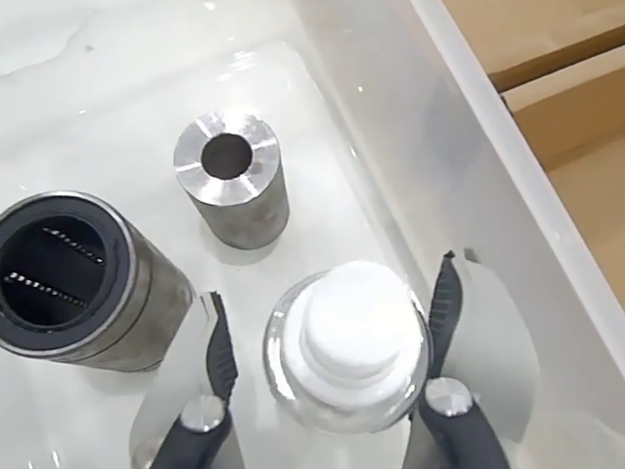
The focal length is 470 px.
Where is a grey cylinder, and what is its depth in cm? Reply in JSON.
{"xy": [64, 280], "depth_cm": 16.2}
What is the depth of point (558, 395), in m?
0.133
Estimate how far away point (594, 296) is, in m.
0.107
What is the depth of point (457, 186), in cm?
14.3
